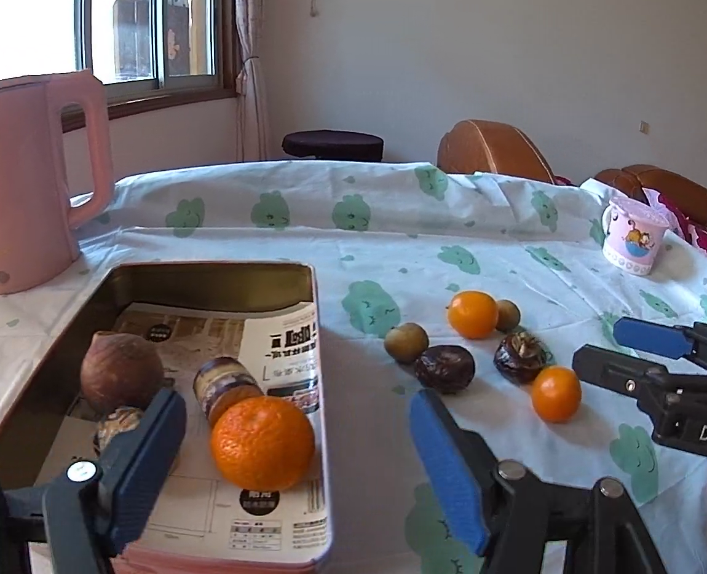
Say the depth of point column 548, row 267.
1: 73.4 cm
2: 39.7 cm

2

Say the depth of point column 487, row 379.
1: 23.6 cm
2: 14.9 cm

1

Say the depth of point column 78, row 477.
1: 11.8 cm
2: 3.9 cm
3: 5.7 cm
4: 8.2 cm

3

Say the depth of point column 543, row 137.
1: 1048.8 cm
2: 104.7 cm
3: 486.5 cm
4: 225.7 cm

4

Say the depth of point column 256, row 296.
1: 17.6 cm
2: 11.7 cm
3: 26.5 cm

3

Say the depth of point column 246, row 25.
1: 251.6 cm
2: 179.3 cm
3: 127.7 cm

2

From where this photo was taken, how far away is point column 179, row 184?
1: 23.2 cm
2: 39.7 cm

2

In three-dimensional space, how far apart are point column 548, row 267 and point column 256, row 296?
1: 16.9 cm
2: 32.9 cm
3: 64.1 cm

2

